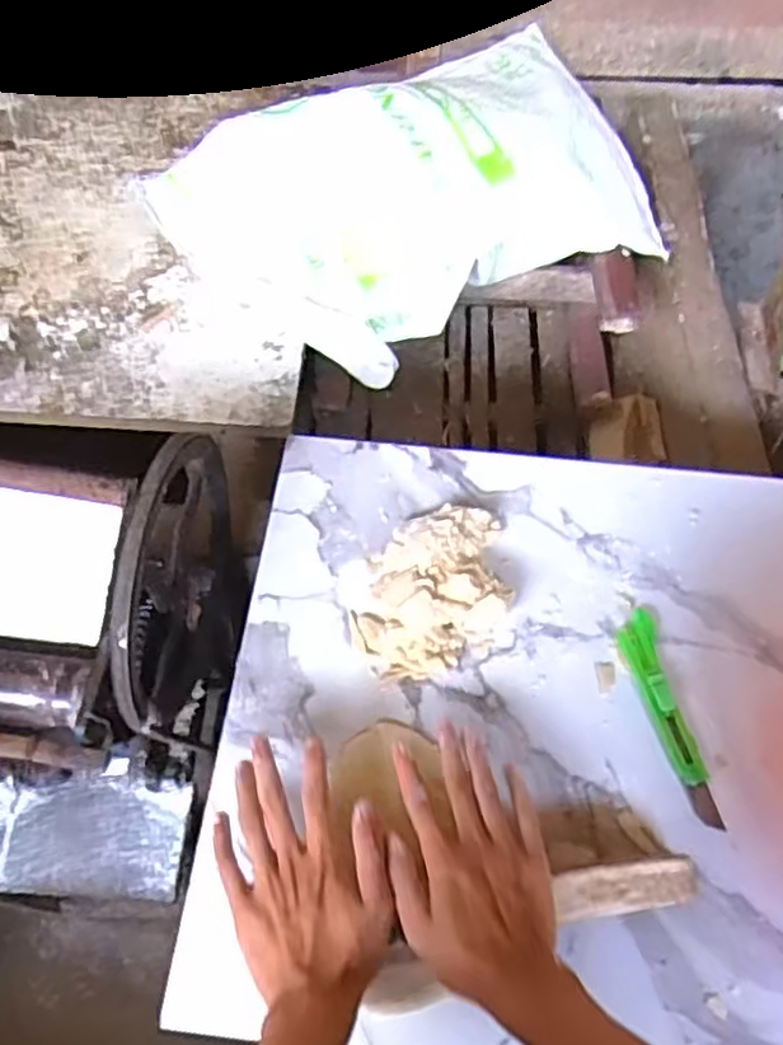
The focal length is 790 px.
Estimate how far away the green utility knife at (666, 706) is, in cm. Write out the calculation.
Opposite edges: (636, 608), (709, 826)
True span parallel to the image plane ≈ 18.5 cm
Apparent span = √((709 − 636)² + (826 − 608)²) = 230 px
Distance = focal length × true span / apparent span = 790 × 18.5 / 230 = 63.5 cm
